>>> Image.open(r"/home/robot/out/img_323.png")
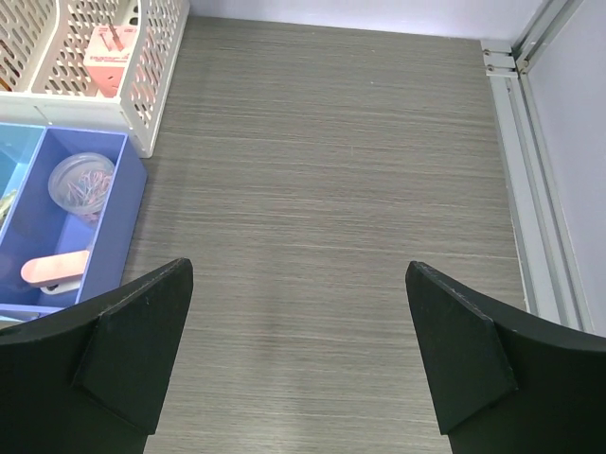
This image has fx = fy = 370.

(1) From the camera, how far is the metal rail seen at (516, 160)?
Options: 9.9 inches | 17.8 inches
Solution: 17.8 inches
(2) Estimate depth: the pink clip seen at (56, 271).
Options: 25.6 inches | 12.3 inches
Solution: 12.3 inches
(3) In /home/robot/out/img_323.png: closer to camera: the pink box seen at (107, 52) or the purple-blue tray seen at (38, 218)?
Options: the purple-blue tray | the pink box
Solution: the purple-blue tray
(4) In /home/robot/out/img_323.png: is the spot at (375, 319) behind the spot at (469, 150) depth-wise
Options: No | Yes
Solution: No
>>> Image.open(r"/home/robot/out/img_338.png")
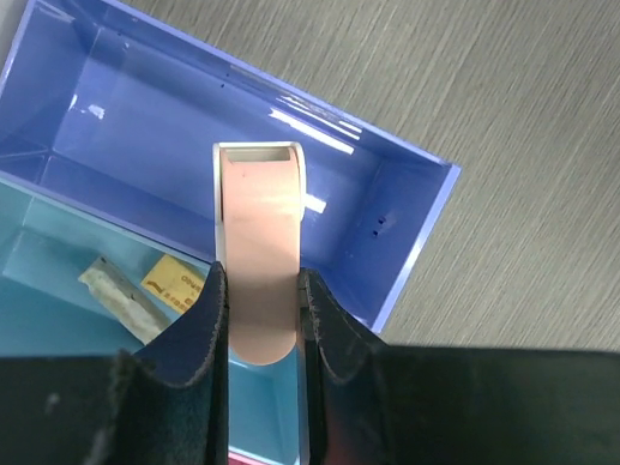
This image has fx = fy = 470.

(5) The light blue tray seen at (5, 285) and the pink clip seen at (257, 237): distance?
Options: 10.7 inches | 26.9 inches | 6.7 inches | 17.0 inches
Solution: 6.7 inches
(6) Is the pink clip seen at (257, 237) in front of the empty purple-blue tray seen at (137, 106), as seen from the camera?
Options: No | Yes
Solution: Yes
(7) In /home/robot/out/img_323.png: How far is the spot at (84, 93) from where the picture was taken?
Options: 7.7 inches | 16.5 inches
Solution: 16.5 inches
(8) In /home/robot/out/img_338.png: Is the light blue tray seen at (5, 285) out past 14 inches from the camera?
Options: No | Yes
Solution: No
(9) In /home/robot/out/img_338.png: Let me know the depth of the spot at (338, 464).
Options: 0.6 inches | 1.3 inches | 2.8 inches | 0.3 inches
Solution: 2.8 inches
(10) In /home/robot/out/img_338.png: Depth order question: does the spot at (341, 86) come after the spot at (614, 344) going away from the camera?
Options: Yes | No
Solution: No
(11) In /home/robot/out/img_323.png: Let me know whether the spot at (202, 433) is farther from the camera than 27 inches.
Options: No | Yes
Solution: No
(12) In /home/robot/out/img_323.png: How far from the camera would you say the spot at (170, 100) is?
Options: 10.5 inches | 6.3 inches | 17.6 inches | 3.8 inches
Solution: 17.6 inches
